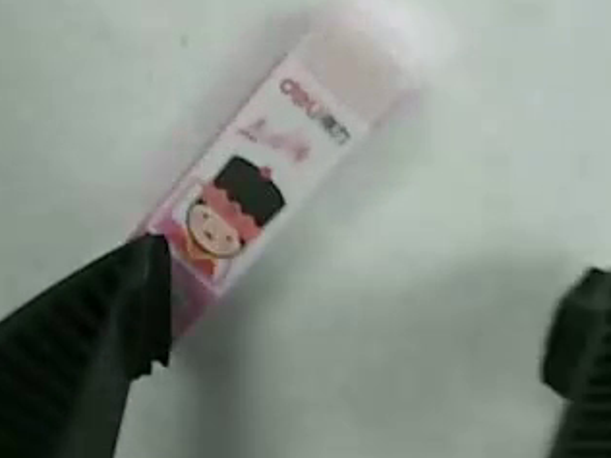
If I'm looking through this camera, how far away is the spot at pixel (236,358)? About 15.7 centimeters.
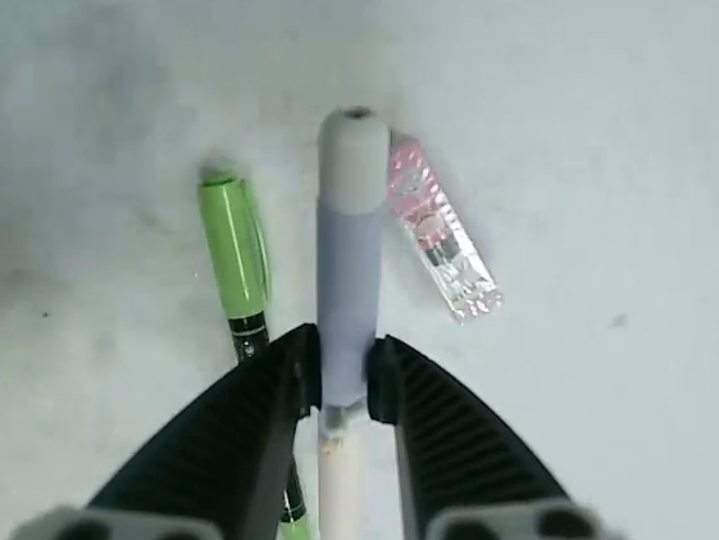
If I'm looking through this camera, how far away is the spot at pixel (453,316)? About 19.3 centimeters.
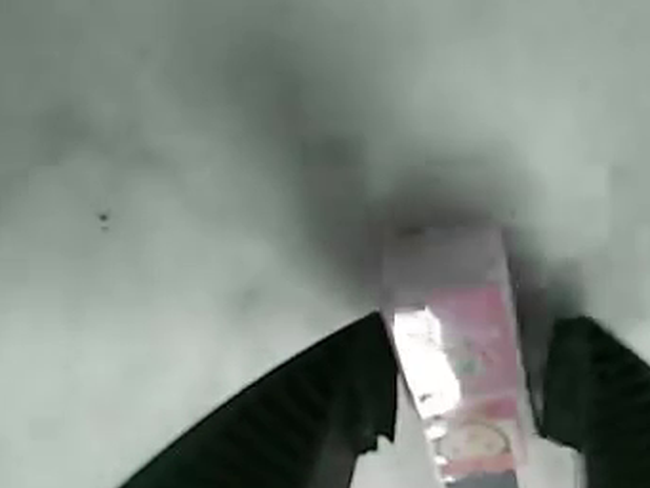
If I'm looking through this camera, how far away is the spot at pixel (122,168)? About 13.2 centimeters.
